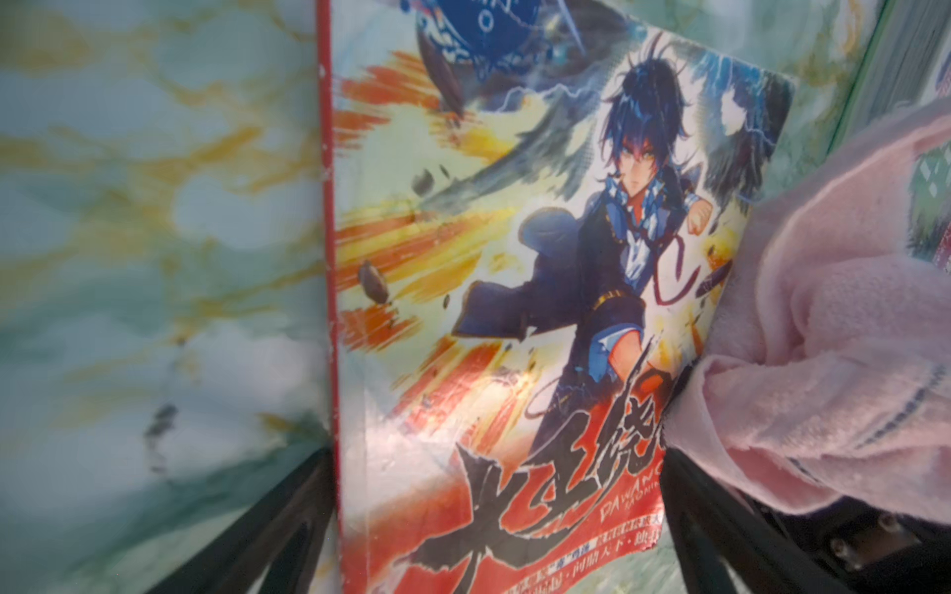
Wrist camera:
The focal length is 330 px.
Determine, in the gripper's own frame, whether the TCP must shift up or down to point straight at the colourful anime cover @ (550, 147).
Up
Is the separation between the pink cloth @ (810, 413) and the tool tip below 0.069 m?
No
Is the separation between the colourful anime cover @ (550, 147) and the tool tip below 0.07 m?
No
